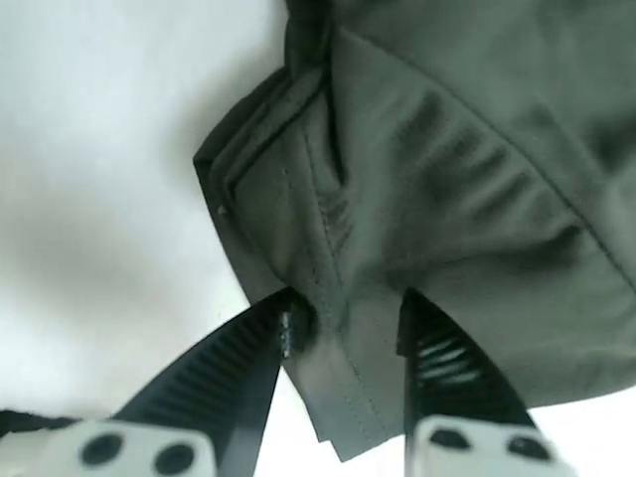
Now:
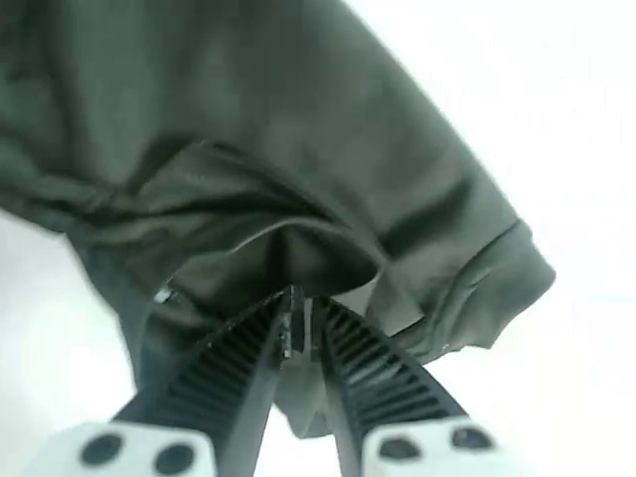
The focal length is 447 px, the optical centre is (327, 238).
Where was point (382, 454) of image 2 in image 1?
on the gripper
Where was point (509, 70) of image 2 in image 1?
out of view
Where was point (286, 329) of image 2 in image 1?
on the gripper
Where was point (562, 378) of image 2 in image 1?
out of view
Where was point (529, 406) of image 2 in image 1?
out of view
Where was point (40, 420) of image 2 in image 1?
[194, 277]
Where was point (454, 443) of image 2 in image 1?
on the gripper
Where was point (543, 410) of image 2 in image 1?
out of view
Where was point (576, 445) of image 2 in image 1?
out of view
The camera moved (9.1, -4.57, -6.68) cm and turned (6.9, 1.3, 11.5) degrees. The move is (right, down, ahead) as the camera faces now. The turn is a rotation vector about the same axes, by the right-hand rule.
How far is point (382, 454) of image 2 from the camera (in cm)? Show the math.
Same point in image 1: it moves with the camera, so can't triangulate
Estimated depth ≈ 7.2 cm
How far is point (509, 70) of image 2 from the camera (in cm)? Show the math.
Same point in image 1: out of view, so can't triangulate
Estimated depth ≈ 17.5 cm
